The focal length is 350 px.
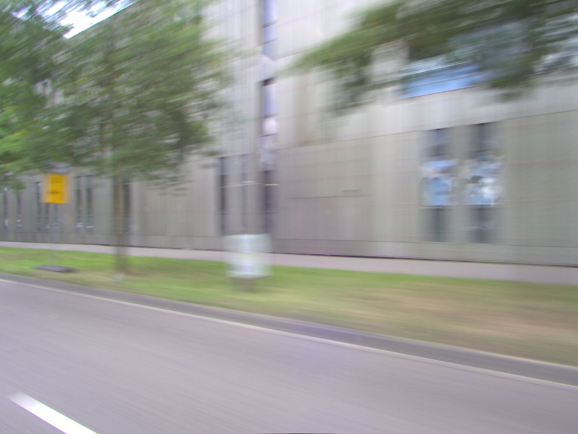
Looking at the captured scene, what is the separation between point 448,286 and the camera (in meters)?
7.79

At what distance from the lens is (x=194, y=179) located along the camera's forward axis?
59.9ft

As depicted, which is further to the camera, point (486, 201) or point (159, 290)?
point (486, 201)

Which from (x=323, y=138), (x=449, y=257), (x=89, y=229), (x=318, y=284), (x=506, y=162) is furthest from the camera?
(x=89, y=229)

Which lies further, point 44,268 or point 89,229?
point 89,229

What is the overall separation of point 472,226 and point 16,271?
46.3 feet

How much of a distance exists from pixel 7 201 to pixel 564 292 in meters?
38.6

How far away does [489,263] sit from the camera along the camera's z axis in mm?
10821

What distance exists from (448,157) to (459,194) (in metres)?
1.28

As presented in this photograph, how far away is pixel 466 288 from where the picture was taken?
24.6ft

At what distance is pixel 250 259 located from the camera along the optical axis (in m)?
7.51

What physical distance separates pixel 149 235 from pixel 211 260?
914 centimetres

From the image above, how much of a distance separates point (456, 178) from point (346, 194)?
391 centimetres

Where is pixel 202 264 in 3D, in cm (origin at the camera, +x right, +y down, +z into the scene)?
(-298, 157, 1229)

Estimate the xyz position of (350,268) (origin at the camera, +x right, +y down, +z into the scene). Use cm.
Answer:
(186, 151, 1067)

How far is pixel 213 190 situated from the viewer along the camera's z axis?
17.6 metres

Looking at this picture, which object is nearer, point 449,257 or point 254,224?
point 449,257

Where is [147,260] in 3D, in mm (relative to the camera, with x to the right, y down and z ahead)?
(-5302, 1580, 13440)

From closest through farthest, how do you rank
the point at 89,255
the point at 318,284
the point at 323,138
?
1. the point at 323,138
2. the point at 318,284
3. the point at 89,255

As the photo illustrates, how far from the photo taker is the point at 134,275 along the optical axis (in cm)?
980

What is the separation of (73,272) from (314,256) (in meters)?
8.12

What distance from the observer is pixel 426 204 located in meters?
12.0

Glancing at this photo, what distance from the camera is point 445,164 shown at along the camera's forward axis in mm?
11794
